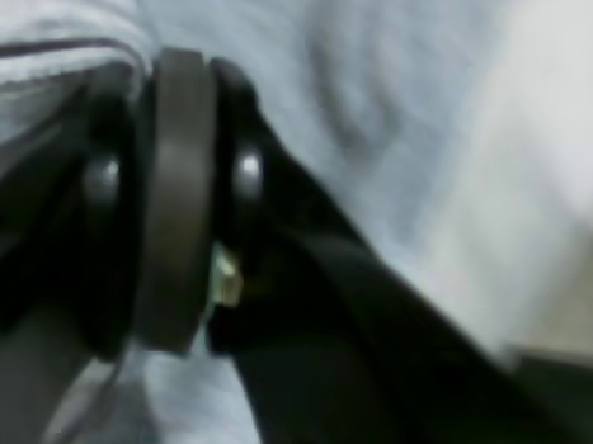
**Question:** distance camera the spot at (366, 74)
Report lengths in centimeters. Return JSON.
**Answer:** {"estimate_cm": 25.2}

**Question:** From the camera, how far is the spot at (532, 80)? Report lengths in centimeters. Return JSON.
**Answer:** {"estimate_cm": 30.7}

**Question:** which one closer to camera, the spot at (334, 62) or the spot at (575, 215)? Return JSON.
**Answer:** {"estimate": "spot at (334, 62)"}

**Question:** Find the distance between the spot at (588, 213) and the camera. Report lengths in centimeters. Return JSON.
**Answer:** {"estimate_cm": 31.7}

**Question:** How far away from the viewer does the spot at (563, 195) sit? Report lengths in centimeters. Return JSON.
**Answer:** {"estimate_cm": 31.0}

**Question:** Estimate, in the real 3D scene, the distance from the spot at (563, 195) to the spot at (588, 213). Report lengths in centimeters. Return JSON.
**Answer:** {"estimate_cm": 1.5}

